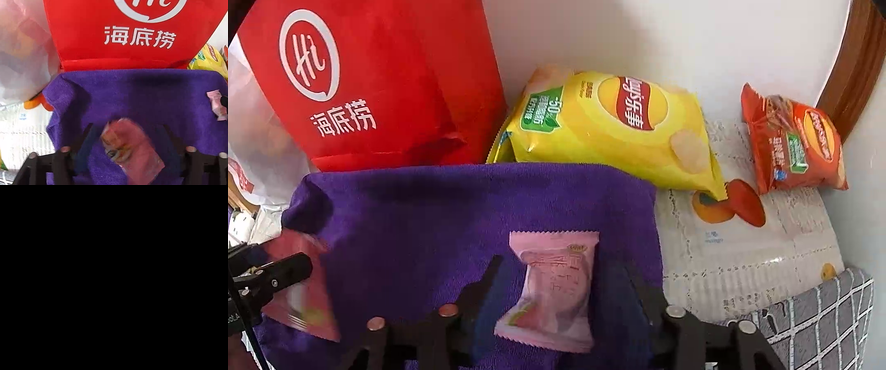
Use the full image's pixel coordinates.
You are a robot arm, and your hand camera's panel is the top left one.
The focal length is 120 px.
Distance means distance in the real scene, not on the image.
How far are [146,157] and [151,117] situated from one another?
7.7cm

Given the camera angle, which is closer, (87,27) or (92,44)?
(87,27)

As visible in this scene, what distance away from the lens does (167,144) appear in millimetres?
79

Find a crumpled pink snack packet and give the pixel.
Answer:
[133,152]

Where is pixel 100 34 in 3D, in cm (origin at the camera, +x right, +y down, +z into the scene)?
(-1.8, -6.9, 13.3)

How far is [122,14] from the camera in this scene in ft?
0.37

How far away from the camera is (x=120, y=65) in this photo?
17.8 cm

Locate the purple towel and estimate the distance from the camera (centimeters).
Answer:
(130, 95), 19.0 centimeters

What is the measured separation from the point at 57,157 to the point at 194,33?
20.7 cm

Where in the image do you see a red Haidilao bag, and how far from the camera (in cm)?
(139, 13), 11.1 cm

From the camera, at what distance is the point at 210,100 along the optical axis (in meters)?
0.18

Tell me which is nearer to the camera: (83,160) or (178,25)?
(83,160)

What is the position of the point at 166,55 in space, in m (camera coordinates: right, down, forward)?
(0.078, -0.057, 0.164)

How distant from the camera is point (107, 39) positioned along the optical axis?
14.0cm

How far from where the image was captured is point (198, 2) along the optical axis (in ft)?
0.28

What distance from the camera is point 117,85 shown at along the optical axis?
186 millimetres

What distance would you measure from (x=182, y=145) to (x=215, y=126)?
0.17 metres

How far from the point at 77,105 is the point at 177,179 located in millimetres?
181

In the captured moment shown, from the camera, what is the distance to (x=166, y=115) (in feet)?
0.58

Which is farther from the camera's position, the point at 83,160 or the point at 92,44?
the point at 92,44
